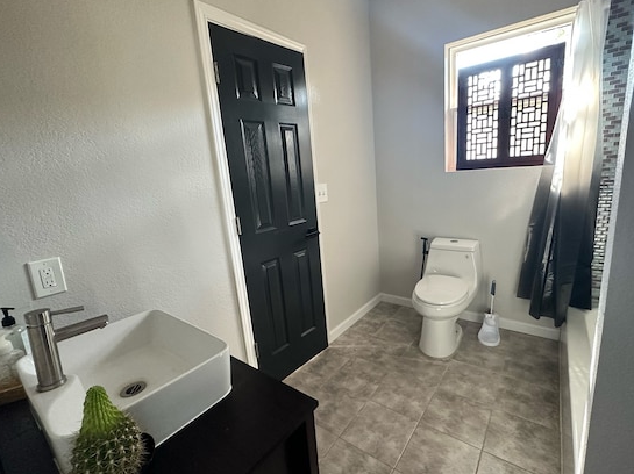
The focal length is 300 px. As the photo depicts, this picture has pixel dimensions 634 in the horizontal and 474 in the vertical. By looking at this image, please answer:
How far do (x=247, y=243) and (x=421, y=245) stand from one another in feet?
5.00

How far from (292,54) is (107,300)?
5.28 ft

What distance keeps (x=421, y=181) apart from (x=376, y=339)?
4.30 feet

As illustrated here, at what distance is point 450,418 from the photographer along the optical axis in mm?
1501

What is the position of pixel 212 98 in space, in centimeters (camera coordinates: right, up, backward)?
(-49, 66, -145)

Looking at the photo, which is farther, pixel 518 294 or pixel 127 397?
pixel 518 294

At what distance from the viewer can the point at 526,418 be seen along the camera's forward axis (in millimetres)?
1440

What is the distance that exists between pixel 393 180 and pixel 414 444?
1.87 m

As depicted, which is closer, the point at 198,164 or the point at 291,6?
the point at 198,164

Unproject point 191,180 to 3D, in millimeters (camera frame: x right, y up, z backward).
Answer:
(-575, 263, -1430)

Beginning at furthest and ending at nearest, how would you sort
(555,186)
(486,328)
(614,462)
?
(486,328)
(555,186)
(614,462)

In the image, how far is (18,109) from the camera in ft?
3.29

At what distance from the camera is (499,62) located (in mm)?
1949

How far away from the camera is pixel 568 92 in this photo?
5.16 feet

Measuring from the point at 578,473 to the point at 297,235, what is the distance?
1.60m

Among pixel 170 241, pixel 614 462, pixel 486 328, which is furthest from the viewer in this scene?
pixel 486 328

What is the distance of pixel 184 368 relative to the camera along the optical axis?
3.11 ft

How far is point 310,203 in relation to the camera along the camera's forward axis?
1.99 metres

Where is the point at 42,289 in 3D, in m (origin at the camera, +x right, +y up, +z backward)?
(-0.91, -0.18, -1.07)

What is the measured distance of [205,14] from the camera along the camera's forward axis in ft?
4.60

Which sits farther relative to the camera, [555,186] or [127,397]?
[555,186]

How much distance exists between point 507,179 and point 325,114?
1.36 metres

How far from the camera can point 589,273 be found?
169 cm
